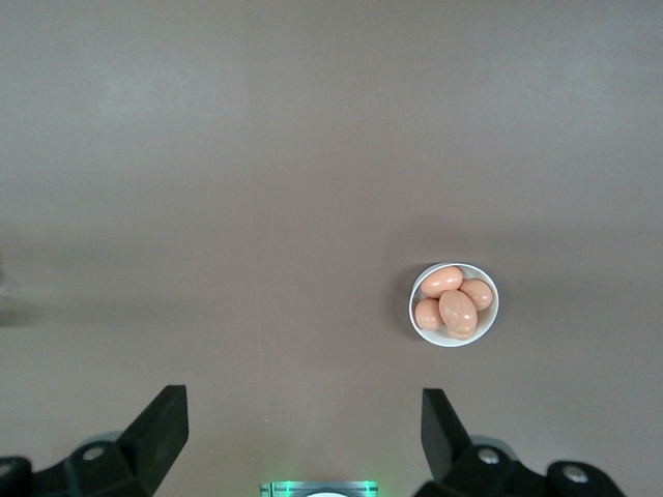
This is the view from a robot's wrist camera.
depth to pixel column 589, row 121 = 0.52 metres
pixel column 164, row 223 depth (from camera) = 0.56 metres
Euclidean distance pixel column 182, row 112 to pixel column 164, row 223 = 0.15 metres
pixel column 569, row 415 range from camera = 0.63 metres
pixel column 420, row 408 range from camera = 0.63 metres
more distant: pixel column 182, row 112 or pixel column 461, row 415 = pixel column 461, row 415
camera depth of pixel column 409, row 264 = 0.57 metres
